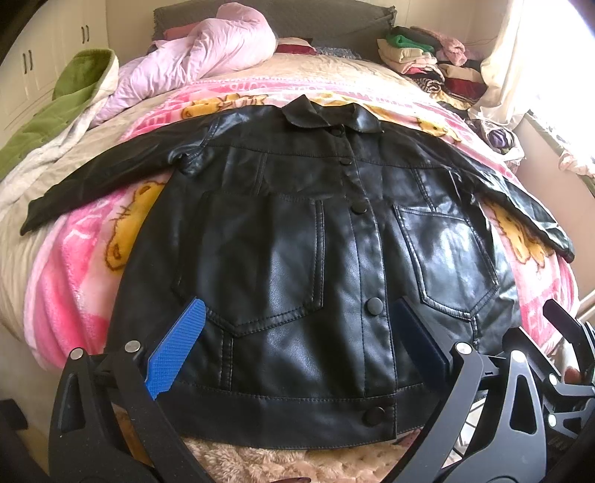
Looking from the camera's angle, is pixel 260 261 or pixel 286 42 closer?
pixel 260 261

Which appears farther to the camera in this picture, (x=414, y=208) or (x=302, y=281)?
(x=414, y=208)

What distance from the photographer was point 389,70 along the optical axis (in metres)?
1.196

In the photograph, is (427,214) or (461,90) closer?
(427,214)

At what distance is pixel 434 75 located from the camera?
3.705ft

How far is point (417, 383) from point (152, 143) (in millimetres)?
458

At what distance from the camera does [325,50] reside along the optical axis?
1.361m

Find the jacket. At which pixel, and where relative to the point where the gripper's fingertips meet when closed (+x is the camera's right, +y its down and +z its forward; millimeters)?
(298, 242), offset (1, -30, 81)

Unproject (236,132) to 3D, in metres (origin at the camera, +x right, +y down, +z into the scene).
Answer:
(-0.098, -0.168, 0.336)

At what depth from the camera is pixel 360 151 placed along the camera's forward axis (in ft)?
1.138

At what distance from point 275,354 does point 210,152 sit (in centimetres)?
27.5

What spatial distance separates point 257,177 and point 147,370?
0.845ft

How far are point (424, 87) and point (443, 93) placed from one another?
17.1cm

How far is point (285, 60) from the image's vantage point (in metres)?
1.034

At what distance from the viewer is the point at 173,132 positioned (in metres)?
0.320

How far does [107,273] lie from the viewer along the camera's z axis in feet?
0.587

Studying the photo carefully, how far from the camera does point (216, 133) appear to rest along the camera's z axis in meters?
0.323

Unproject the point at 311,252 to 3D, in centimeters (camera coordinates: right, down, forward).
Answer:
(1.2, 1.4, 20.6)
